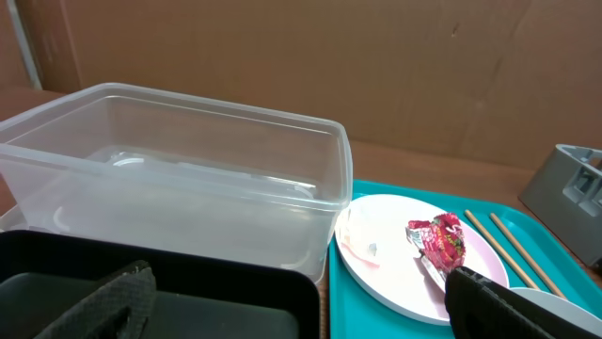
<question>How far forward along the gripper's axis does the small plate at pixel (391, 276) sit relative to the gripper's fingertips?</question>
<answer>6.4 inches</answer>
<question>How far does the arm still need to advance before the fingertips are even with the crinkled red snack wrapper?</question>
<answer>8.0 inches</answer>
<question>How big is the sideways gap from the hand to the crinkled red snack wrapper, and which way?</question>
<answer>5.9 inches to the right</answer>
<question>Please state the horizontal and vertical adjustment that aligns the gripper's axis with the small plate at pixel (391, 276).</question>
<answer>3.6 inches to the right / 6.4 inches down</answer>
